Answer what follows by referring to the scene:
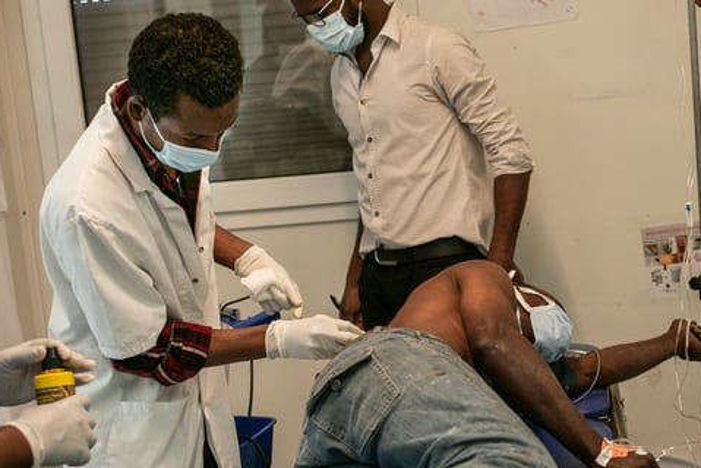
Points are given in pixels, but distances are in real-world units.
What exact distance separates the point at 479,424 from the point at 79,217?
82cm

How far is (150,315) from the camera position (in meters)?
2.06

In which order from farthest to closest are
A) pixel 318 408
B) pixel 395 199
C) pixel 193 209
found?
pixel 395 199 > pixel 193 209 > pixel 318 408

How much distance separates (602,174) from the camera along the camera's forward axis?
3.08 metres

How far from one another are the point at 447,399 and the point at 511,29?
5.14 feet

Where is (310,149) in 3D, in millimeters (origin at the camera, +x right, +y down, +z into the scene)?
(-110, -243, 3228)

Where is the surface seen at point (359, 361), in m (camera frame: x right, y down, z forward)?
(0.02, 0.22, 1.88)

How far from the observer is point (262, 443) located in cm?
258

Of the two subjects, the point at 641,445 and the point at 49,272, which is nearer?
the point at 49,272

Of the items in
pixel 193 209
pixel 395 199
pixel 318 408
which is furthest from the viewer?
pixel 395 199

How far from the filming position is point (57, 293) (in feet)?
7.14

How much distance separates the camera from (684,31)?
301 centimetres

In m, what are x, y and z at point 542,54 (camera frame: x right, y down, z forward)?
(0.54, -0.51, 3.07)

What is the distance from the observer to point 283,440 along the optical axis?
10.9ft

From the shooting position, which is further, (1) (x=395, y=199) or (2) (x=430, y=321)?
(1) (x=395, y=199)

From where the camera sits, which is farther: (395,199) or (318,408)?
(395,199)

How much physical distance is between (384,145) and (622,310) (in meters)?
0.87

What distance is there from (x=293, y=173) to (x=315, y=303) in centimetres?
39

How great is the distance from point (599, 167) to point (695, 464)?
2.97ft

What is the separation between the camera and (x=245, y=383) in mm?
3320

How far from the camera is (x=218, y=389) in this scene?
2.31 metres

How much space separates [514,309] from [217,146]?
2.25ft

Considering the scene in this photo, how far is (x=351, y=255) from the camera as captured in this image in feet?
10.5
